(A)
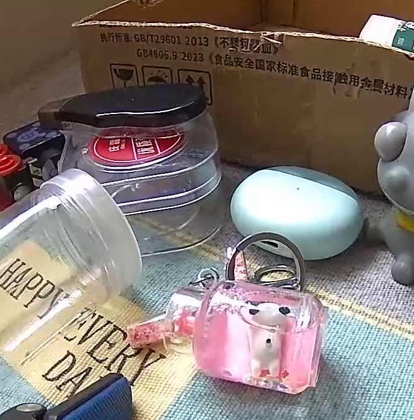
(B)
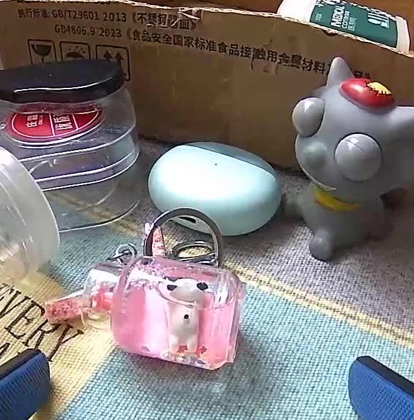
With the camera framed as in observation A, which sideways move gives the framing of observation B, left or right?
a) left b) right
b
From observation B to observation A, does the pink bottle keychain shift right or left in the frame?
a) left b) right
b
